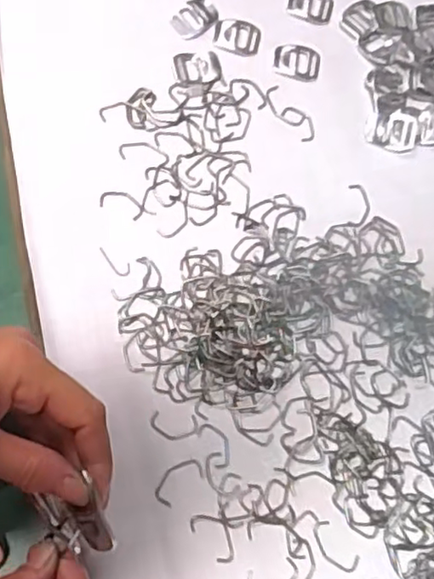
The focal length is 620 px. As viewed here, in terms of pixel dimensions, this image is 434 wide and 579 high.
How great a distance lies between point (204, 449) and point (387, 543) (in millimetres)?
142

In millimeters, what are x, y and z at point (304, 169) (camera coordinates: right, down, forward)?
(67, -96, 513)

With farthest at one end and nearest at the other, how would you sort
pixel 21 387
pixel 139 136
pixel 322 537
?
1. pixel 139 136
2. pixel 322 537
3. pixel 21 387

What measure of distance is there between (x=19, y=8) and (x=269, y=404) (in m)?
0.376

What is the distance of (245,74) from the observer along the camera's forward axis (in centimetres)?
52.4

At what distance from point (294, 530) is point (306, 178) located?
266mm

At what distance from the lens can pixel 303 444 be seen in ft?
1.492

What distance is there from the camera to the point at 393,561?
0.446 m

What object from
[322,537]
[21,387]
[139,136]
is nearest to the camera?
[21,387]

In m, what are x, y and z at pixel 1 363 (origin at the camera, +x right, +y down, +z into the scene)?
(-0.089, 0.030, 0.246)

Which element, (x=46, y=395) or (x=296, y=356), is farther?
(x=296, y=356)

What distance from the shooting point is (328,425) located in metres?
0.462

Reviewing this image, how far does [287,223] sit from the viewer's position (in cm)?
49.6

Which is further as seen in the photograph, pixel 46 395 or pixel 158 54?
pixel 158 54

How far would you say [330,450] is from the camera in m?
0.457

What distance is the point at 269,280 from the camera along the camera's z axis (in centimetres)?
47.9

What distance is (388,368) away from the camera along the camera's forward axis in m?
0.483

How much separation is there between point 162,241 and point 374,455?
8.61 inches

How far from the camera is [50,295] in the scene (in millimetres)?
450

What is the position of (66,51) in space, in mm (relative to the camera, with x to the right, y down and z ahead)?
(-124, -195, 503)

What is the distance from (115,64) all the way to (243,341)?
0.247 meters

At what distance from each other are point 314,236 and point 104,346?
0.604ft

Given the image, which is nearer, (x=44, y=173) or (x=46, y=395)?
(x=46, y=395)
